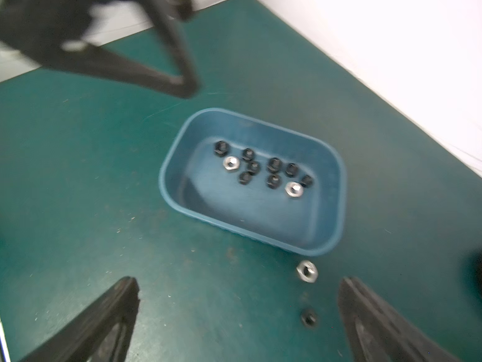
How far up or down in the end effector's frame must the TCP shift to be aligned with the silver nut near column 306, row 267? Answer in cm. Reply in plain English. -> The TCP, moving up or down in the end effector's frame to center on the silver nut near column 306, row 267, needs to go 16.6 cm down.
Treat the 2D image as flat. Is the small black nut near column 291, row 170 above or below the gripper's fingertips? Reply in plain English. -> In the 2D image, the small black nut near column 291, row 170 is above the gripper's fingertips.
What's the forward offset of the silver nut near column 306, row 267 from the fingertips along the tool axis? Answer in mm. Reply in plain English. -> The approach depth from the fingertips to the silver nut near column 306, row 267 is about 153 mm.
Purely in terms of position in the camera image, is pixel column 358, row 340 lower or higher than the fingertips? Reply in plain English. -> Pixel column 358, row 340 is lower in the camera image.
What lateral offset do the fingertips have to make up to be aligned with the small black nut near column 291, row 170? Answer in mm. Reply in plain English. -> The TCP must translate sideways to align with the small black nut near column 291, row 170, by 100 mm right.
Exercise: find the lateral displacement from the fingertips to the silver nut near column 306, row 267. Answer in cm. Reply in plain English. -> Laterally, the silver nut near column 306, row 267 lies away from the gripper tips by 10.5 cm right.
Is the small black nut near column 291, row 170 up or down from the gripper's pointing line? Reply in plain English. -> In gripper coordinates, the vertical direction toward the small black nut near column 291, row 170 is down.
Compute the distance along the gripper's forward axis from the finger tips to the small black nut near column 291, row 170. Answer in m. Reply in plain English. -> The forward distance from the fingertips along the gripper's axis to the small black nut near column 291, row 170 is 0.269 m.
